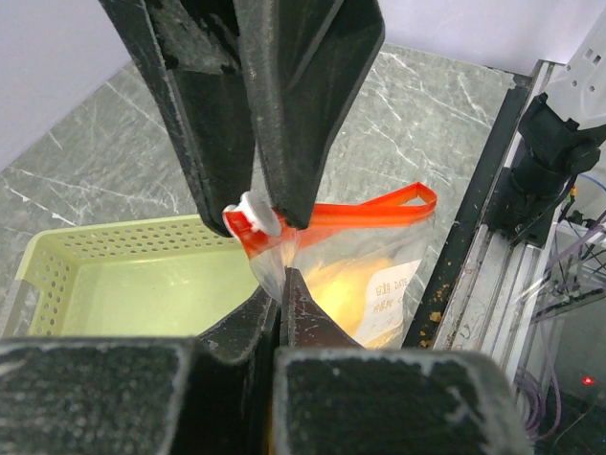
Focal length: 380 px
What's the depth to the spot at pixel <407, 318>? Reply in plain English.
The depth is 44.7 centimeters.
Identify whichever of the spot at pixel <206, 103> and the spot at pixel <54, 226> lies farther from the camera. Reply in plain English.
The spot at pixel <54, 226> is the more distant one.
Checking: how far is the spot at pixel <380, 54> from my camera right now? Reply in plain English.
Estimated at 72.2 centimeters.
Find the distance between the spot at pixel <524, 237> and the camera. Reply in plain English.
Estimated at 48.2 centimeters.
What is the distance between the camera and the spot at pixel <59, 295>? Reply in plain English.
47.5 centimeters from the camera.
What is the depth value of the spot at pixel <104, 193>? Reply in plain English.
Around 59.2 centimeters.
